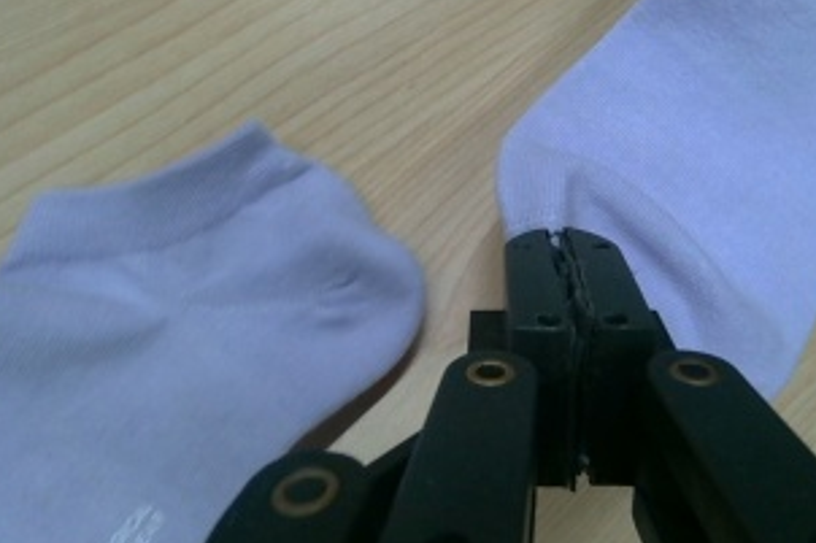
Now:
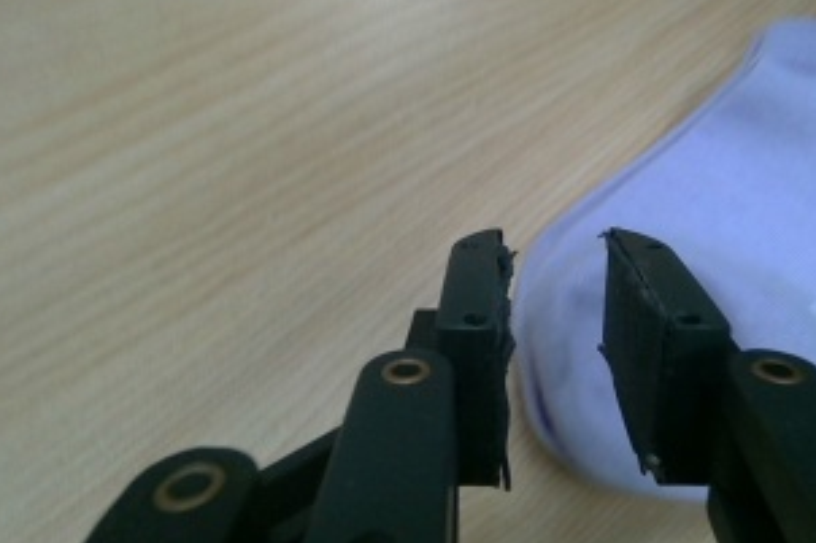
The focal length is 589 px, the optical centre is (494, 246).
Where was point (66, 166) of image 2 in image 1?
out of view
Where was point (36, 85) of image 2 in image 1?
out of view
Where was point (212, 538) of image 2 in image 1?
on the gripper
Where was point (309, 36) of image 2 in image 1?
[226, 17]
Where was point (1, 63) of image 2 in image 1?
out of view
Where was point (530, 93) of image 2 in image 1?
[468, 71]
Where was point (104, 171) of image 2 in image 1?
[6, 180]
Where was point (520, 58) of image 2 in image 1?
[456, 32]
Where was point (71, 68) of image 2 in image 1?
out of view
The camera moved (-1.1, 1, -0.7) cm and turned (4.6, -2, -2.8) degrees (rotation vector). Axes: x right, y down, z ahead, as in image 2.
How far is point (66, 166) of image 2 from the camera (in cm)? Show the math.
Match in image 1: out of view, so can't triangulate
Estimated depth ≈ 16.0 cm
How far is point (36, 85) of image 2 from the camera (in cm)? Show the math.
Match in image 1: out of view, so can't triangulate
Estimated depth ≈ 17.2 cm
